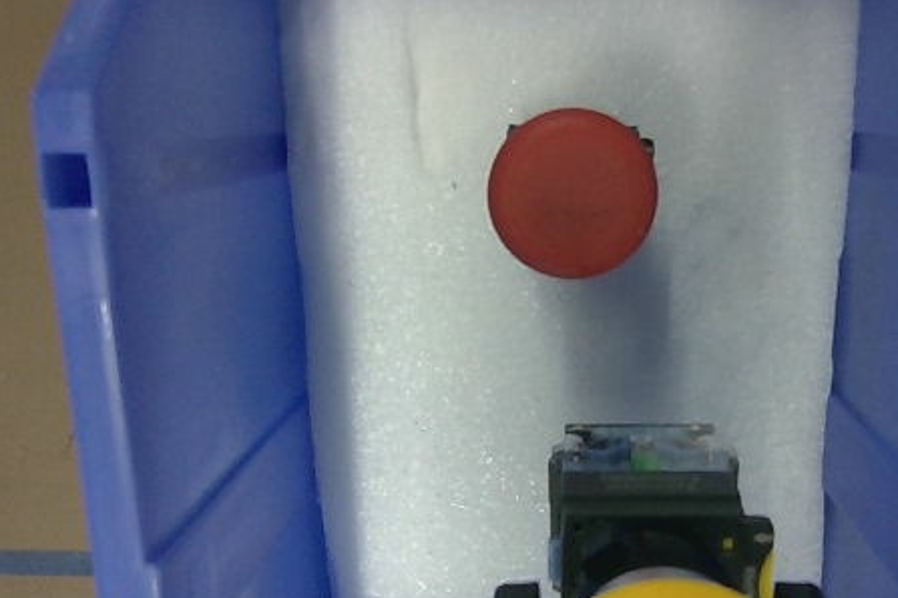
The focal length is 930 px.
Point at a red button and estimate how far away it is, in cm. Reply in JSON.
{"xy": [573, 177], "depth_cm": 21.9}
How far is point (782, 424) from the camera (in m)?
0.31
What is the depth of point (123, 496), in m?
0.21
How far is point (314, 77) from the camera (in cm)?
28.8
